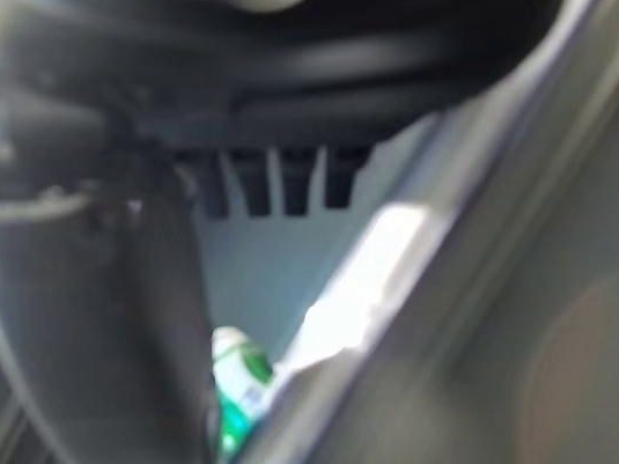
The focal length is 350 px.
Input: nearer the camera? pixel (503, 89) or pixel (86, 425)
1. pixel (86, 425)
2. pixel (503, 89)
Output: 1
Input: Which one is closer up, pixel (167, 51) or pixel (384, 281)?
1. pixel (384, 281)
2. pixel (167, 51)
Output: 2
Input: Please report the distance between the lens and pixel (617, 367).
1. 1.2 centimetres
2. 2.6 centimetres
3. 5.7 centimetres
4. 12.3 centimetres
Output: 4
Input: How far does the camera sit from pixel (363, 383)?
1. 9.1 centimetres
2. 5.0 centimetres
Output: 1
Input: Are the camera and pixel (414, 400) separated by more than 4.6 centimetres?
1. No
2. Yes
Output: 2
Input: Straight-line distance, pixel (617, 367) to pixel (363, 383)?
1. 9.9 centimetres
2. 4.8 centimetres
Output: 1
